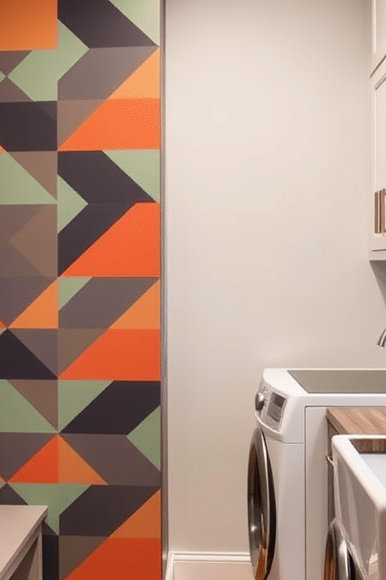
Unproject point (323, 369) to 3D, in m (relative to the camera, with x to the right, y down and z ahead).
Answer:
(0.51, 0.31, 3.86)

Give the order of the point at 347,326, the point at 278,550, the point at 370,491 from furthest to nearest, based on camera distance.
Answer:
the point at 347,326 → the point at 278,550 → the point at 370,491

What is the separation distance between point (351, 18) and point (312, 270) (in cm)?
100

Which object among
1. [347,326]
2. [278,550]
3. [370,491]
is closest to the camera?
[370,491]

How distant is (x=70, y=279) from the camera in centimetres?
352

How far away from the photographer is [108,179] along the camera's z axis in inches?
138

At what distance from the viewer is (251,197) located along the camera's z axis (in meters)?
3.96

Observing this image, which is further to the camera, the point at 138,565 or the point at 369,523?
the point at 138,565

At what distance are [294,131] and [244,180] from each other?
10.9 inches

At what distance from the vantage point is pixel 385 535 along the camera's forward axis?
5.05 feet

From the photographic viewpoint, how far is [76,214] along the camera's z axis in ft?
11.5

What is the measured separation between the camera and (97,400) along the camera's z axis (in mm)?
3504

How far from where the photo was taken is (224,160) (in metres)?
3.97

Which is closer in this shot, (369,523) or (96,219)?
(369,523)

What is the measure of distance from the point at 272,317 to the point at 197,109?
0.89 metres

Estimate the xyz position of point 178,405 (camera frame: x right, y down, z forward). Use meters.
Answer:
(-0.06, 0.47, 3.97)

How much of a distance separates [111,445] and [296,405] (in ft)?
2.41

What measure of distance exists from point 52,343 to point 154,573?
91 cm

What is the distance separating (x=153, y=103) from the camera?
3511 millimetres

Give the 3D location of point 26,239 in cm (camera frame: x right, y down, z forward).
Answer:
(-60, -18, 353)

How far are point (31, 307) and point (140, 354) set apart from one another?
0.43 m

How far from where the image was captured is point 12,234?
354 cm
